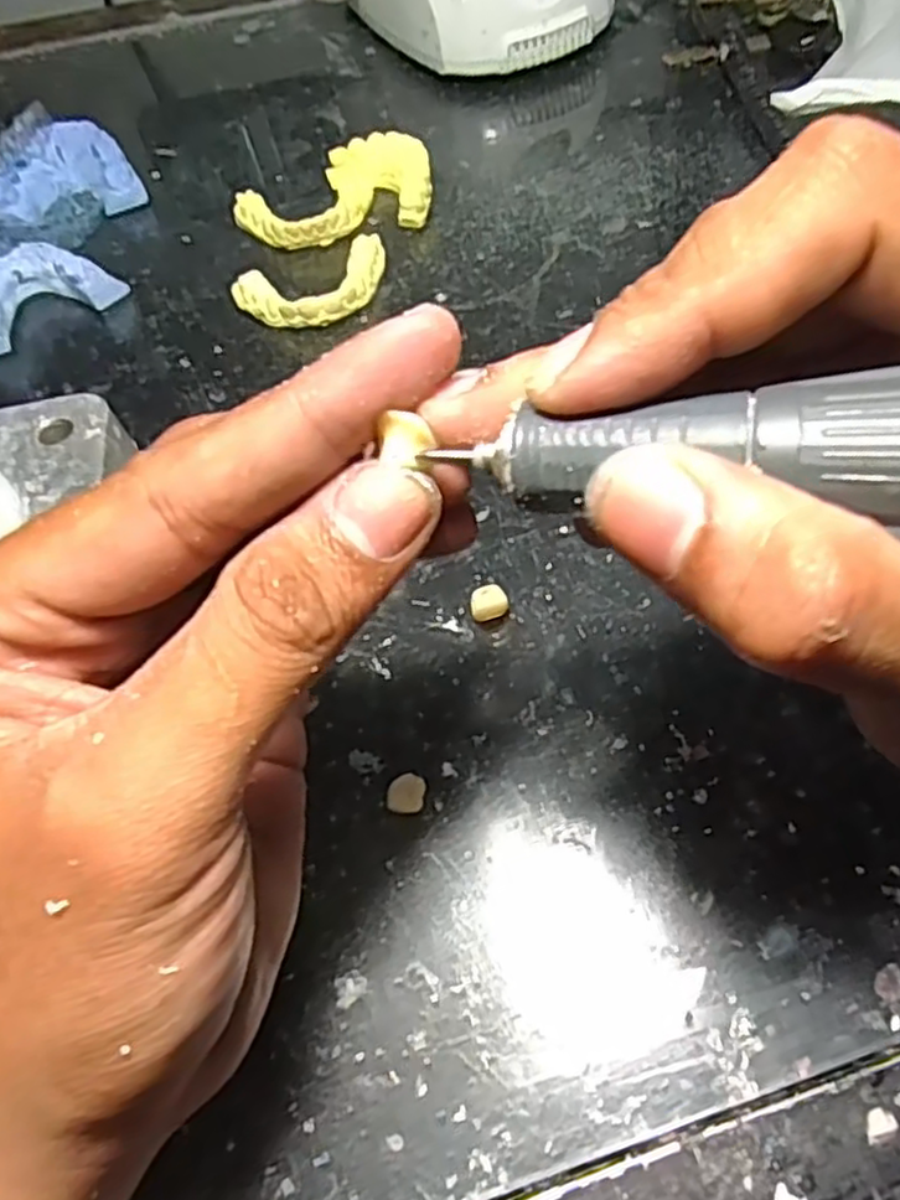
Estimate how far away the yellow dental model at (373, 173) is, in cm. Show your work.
Opposite edges: (328, 181), (432, 181)
Physical size ≈ 4.5 cm
Apparent size = 432 - 328 = 104 px
Focal length ≈ 840 px
Distance from the camera = focal length * physical size / apparent size = 840 * 4.5 / 104 = 36.3 cm
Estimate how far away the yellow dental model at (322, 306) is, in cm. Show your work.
Opposite edges: (234, 303), (386, 253)
Physical size ≈ 6.3 cm
Apparent size = sqrt((386 - 234)^2 + (303 - 253)^2) = 160 px
Distance from the camera = focal length * physical size / apparent size = 840 * 6.3 / 160 = 33.1 cm
